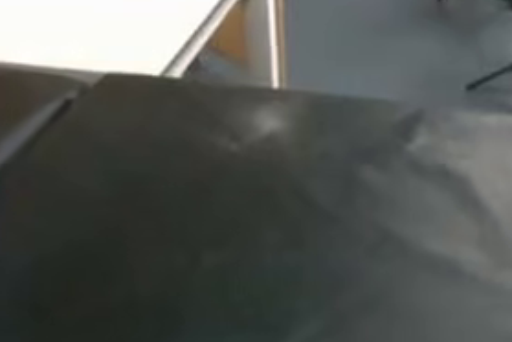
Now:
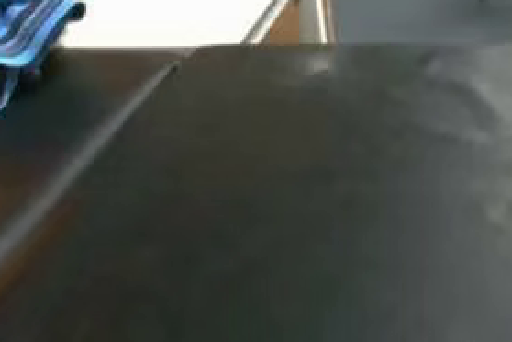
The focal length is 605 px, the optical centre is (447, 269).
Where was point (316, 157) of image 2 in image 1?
[255, 278]
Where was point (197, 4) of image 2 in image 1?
[114, 5]
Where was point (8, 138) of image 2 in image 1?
out of view
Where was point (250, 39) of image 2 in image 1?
[179, 60]
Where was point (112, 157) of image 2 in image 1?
out of view
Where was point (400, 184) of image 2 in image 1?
[375, 339]
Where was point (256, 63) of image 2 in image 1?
[183, 105]
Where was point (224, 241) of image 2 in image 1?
out of view
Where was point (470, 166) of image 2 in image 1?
[472, 311]
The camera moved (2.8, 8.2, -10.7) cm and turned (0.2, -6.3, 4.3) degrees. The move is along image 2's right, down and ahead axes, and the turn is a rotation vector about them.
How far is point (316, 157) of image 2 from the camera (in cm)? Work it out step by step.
Match in image 1: (255, 278)
Lens distortion: small
Corrected for the turn = (255, 278) rotated by (-0.2, 6.3, -4.3) degrees = (327, 291)
Parallax in y = 291 - 157 = 134 px
Pixels from centre = 291 - 269 = 22 px
Depth = (focal length * move down - pixels from centre * move ahead) / parallax = (605 * 8.2 - 22 * (-10.7)) / 134 = (4961 - (-235.4)) / 134 = 5196.4 / 134 = 38.8 cm
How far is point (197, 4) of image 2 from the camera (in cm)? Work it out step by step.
Match in image 1: (114, 5)
Lens distortion: small
Corrected for the turn = (114, 5) rotated by (-0.2, 6.3, -4.3) degrees = (179, 43)
Parallax in y = 43 - 4 = 39 px
Pixels from centre = 43 - 269 = -226 px
Depth = (focal length * move down - pixels from centre * move ahead) / parallax = (605 * 8.2 - (-226) * (-10.7)) / 39 = (4961 - 2418.2) / 39 = 2542.8 / 39 = 65.2 cm
